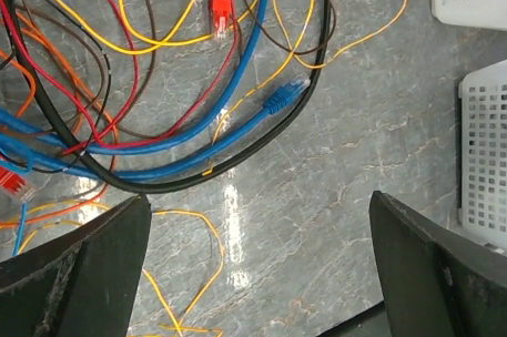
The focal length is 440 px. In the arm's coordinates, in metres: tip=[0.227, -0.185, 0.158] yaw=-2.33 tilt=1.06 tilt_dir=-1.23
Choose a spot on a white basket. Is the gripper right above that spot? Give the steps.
White basket: pixel (503, 94)
Going straight down, the gripper lands at: (116, 186)
Error right in the picture: about 0.397 m
Error up in the picture: about 0.084 m
Picture right, in the arm's axes = (cos(yaw), sin(yaw)) = (cos(-2.33), sin(-2.33)) = (-0.688, -0.725)
Picture up, in the arm's axes = (-sin(yaw), cos(yaw)) = (0.725, -0.688)
Move = error right * picture right + error up * picture up = 0.397 * (-0.688, -0.725) + 0.084 * (0.725, -0.688) = (-0.212, -0.346) m
New position = tip + move = (0.227, -0.185) + (-0.212, -0.346) = (0.015, -0.531) m
Distance to move = sqrt((-0.212)^2 + (-0.346)^2) = 0.406 m
Lined up (within 0.02 m)? 0.406 >= 0.02, so no
